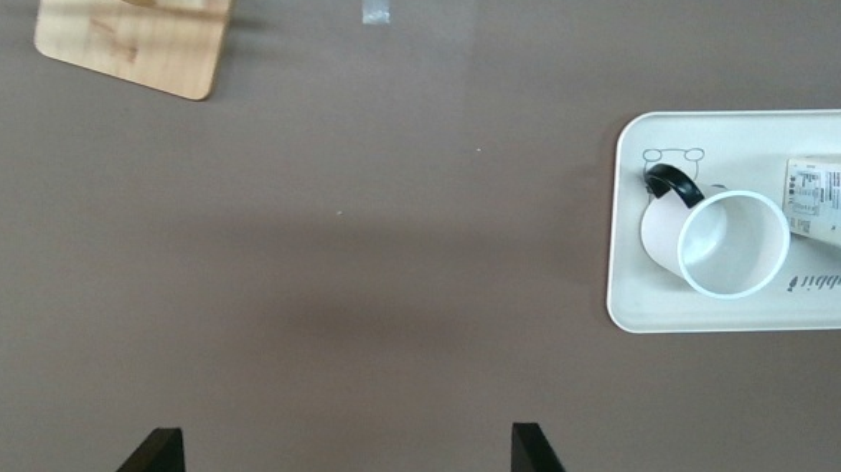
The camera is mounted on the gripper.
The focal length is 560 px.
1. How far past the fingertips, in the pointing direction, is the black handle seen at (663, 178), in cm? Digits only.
32.1
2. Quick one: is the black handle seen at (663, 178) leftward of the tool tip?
no
